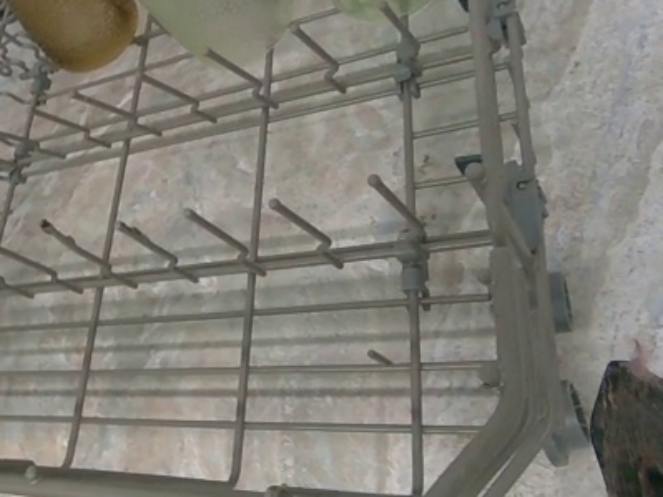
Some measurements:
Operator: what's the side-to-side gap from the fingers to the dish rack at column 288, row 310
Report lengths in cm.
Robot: 0.9 cm right
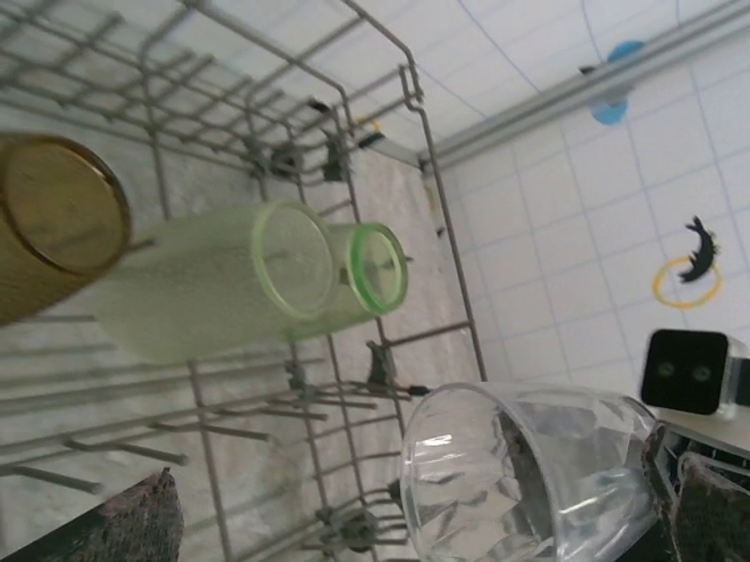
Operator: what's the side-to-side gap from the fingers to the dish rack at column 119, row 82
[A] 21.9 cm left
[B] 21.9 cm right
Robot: [A]
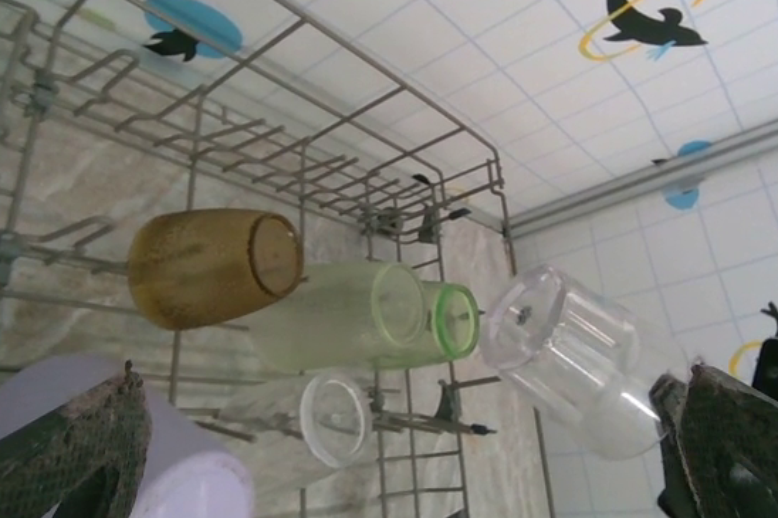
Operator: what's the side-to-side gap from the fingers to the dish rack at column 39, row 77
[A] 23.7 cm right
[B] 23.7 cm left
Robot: [B]
